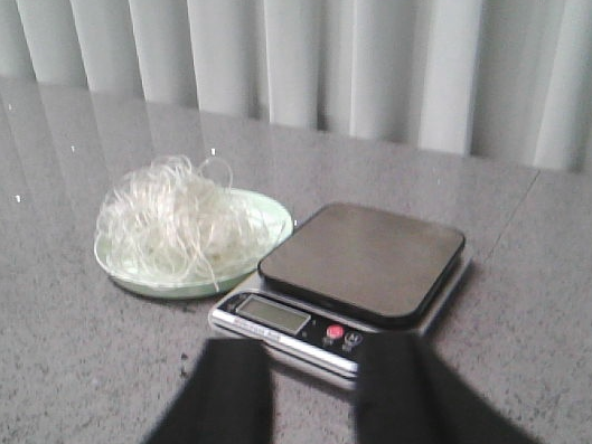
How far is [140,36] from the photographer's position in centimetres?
97.1

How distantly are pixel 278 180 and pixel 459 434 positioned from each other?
611 mm

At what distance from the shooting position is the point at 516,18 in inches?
26.59

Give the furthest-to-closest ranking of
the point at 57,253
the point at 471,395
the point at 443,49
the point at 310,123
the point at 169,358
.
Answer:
the point at 310,123
the point at 443,49
the point at 57,253
the point at 169,358
the point at 471,395

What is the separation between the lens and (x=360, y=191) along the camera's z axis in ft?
2.120

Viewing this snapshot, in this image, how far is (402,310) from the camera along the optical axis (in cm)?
39.3

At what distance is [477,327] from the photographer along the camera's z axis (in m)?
0.427

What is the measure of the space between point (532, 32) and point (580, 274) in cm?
33.5

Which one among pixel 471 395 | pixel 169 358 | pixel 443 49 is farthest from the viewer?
pixel 443 49

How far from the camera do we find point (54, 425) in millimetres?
356

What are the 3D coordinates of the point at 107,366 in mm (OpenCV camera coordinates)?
(-136, 105, 402)

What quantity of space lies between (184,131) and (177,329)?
1.544 ft

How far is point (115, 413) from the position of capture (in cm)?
36.3

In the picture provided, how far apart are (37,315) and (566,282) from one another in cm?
44.6

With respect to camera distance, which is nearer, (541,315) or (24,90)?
(541,315)

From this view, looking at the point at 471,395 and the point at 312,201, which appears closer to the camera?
the point at 471,395

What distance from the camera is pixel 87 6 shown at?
1.015 m

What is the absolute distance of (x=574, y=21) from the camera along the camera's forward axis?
0.627 m

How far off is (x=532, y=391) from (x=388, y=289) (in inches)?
4.62

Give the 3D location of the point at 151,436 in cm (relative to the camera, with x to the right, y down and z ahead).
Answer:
(-2.1, 3.1, 8.0)

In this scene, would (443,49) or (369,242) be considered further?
(443,49)

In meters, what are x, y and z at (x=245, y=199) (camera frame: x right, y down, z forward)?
(-0.055, -0.025, 0.603)

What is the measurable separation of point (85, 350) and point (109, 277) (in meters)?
0.098
